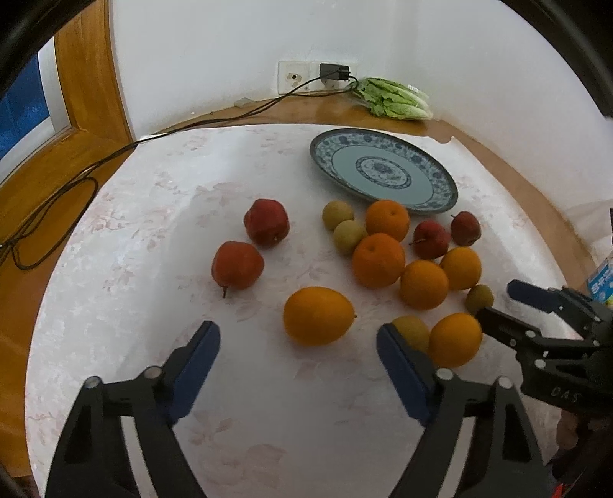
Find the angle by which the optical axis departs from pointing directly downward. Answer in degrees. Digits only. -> 40
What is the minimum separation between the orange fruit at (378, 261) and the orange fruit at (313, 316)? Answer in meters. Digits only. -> 0.03
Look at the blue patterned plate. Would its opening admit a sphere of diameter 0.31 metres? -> No
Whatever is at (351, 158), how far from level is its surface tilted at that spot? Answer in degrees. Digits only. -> 2
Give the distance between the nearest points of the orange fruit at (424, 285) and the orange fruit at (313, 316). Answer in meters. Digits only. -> 0.04
